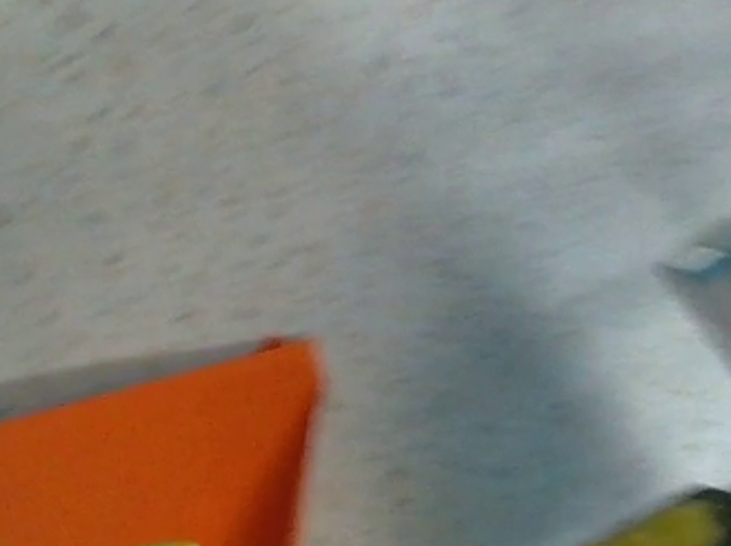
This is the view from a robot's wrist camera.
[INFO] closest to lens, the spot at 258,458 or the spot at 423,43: The spot at 258,458.
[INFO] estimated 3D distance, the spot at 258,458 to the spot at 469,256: 0.105 m.
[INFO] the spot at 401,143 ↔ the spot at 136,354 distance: 0.114 m.
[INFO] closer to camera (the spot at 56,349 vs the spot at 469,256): The spot at 56,349.
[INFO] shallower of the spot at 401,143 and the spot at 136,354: The spot at 136,354.
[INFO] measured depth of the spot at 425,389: 0.264 m.
